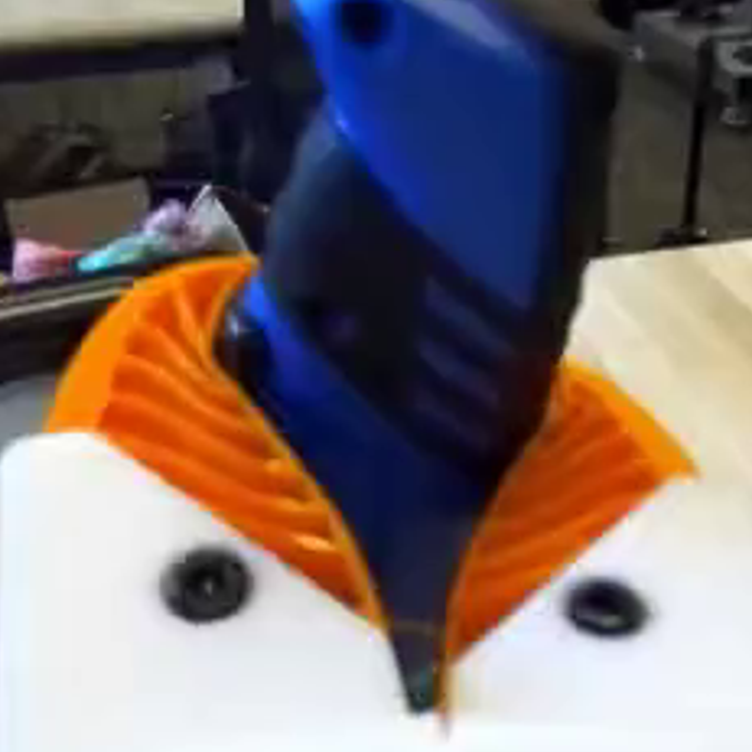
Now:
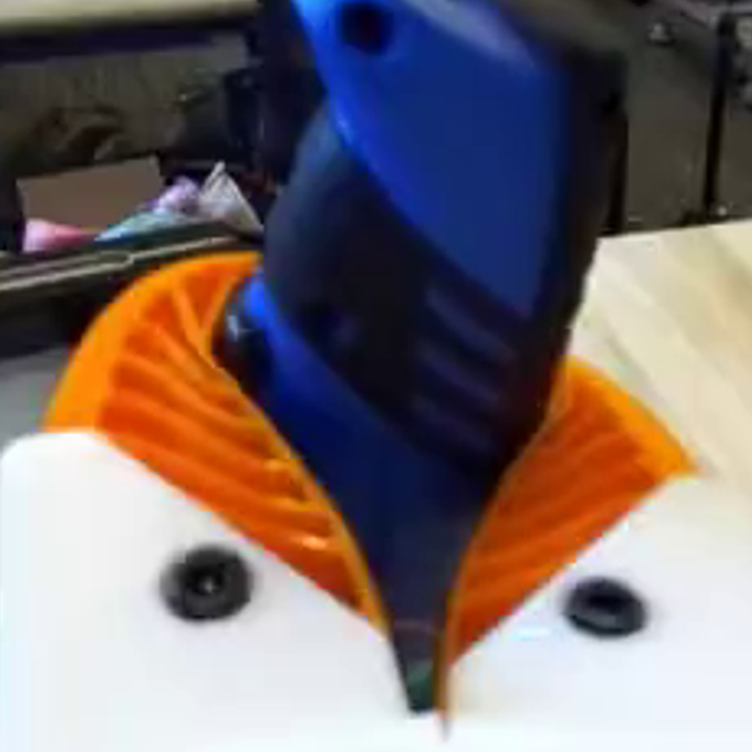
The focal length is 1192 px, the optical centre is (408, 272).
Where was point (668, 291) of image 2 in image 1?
[650, 312]
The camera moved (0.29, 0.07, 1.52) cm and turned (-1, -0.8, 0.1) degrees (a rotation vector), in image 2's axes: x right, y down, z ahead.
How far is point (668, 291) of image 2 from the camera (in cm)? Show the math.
Same point in image 1: (650, 312)
Lens distortion: small
With the camera's turn undone = (650, 312) rotated by (1, 0.8, -0.1) degrees = (667, 291)
Disparity in x = 667 - 668 = -1 px, too small to triangulate
Depth by eye ≈ 91.9 cm
